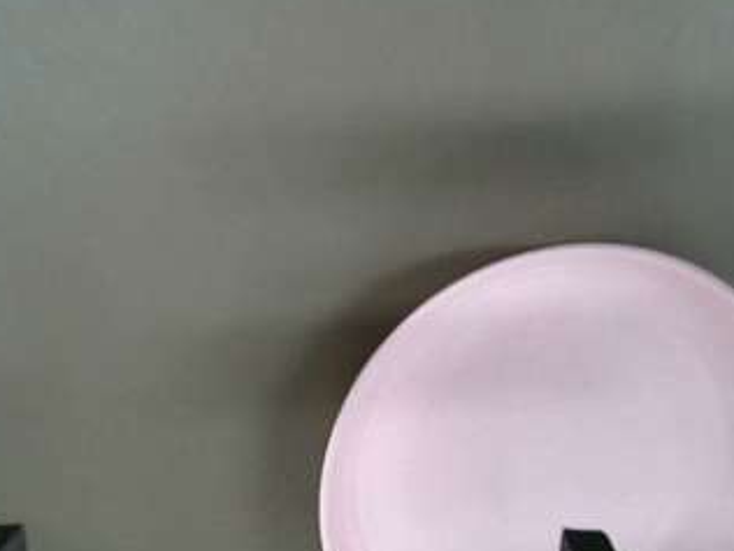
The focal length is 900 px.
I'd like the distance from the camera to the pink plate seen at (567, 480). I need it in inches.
Approx. 14.8 in.
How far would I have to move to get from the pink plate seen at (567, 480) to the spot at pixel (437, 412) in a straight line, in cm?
Approx. 6.4 cm.
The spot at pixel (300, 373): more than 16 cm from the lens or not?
Yes.
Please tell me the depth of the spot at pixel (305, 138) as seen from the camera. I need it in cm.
Approx. 34.0 cm.
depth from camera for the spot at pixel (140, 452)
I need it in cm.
Approx. 36.0 cm.
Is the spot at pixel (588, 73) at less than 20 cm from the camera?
No.
